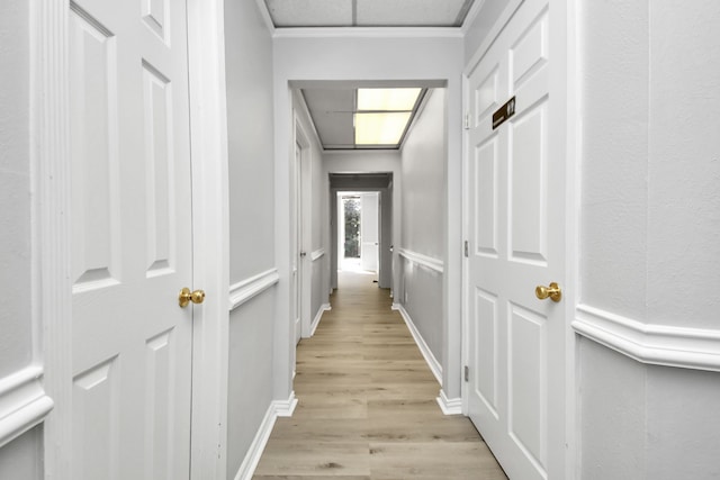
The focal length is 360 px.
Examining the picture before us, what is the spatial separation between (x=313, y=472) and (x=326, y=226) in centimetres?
394

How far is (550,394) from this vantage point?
124cm

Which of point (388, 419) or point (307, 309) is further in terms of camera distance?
point (307, 309)

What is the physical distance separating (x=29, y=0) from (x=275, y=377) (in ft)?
6.68

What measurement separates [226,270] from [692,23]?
1433 mm

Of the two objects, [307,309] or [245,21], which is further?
[307,309]

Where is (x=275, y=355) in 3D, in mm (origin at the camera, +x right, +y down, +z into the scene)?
(-523, 713, 2193)

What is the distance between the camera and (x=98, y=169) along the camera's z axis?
30.9 inches

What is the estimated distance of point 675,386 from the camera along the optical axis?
82 centimetres

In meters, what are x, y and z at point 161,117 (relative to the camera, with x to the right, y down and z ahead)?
(-0.58, -0.36, 1.04)

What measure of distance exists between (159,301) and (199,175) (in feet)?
1.45

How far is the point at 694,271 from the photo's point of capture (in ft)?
2.61

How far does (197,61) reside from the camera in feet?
3.97

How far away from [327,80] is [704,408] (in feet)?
7.04

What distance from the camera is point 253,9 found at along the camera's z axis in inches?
68.4

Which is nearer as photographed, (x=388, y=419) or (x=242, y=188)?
(x=242, y=188)

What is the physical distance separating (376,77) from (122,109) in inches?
62.8

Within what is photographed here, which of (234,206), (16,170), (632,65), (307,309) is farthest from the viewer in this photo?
(307,309)

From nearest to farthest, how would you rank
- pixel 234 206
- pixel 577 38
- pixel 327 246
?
pixel 577 38 → pixel 234 206 → pixel 327 246

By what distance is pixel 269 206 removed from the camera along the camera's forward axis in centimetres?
204

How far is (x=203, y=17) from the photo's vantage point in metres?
1.21

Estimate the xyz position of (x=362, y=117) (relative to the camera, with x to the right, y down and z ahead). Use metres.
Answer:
(0.03, -1.30, 3.78)

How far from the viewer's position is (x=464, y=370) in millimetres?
2131
